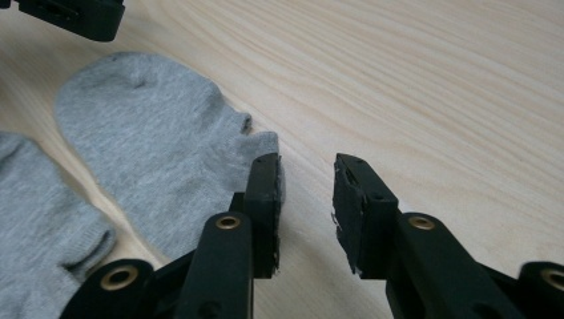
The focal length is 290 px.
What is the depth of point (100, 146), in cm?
15.0
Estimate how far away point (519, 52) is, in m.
0.20
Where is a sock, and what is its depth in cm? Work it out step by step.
Position in the image: (153, 129)
Endpoints: (108, 191), (205, 78)
Span in pixels = √((205 - 108)² + (191 - 78)²) = 149 px
Actual span ≈ 8.0 cm
Distance = focal length × actual span / span in pixels = 290 × 8.0 / 149 = 15.6 cm
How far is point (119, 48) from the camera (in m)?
0.20
